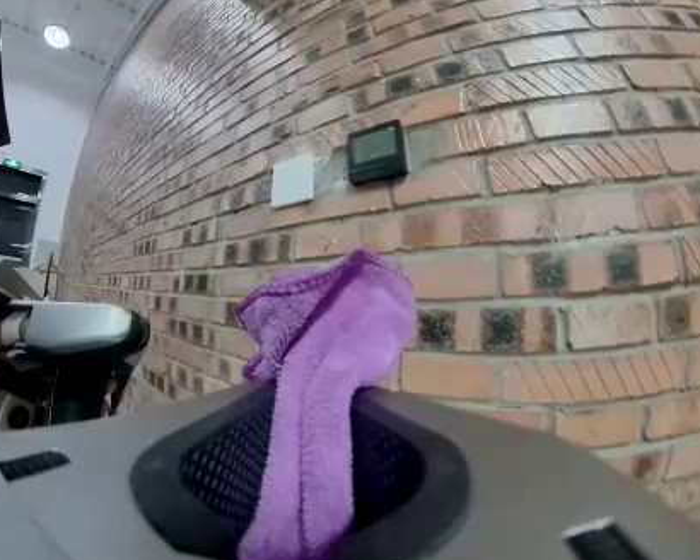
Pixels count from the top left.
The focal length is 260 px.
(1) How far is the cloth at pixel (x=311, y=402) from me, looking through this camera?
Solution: About 86 mm.
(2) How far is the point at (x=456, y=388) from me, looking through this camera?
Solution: About 305 mm.
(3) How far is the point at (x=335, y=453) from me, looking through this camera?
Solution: About 80 mm.
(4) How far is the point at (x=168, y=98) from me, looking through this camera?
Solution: About 810 mm.
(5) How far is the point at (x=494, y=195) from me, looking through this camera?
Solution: About 296 mm.
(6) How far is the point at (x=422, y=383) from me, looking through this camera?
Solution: About 324 mm.
